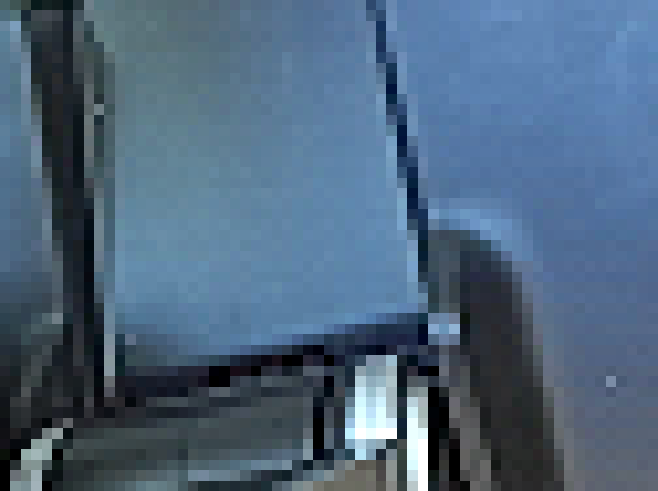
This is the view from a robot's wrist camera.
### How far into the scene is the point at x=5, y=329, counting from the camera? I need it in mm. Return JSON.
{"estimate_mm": 513}

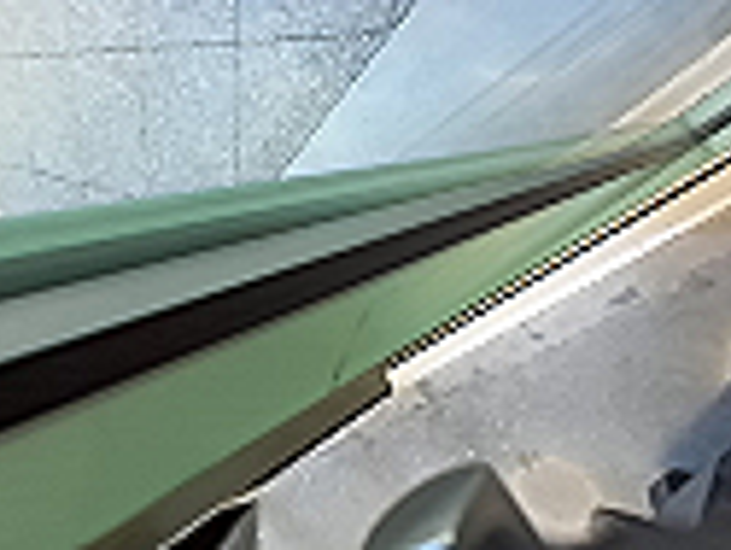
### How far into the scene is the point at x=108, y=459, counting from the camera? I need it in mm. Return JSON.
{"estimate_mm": 137}

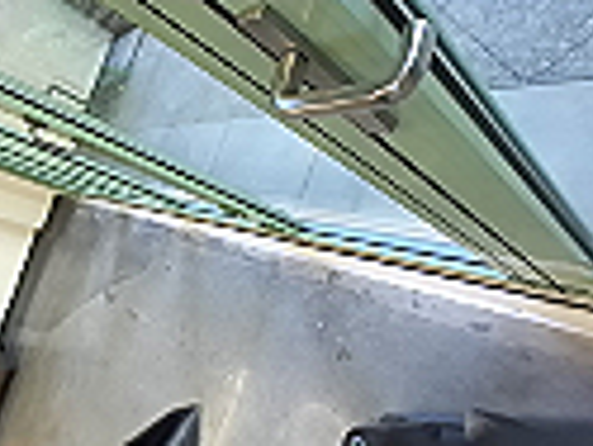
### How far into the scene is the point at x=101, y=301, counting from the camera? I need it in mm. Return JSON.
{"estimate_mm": 2808}

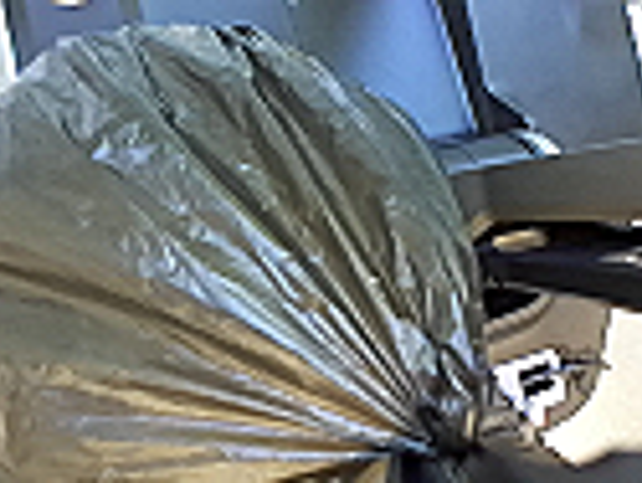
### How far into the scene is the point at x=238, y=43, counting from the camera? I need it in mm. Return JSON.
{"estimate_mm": 178}

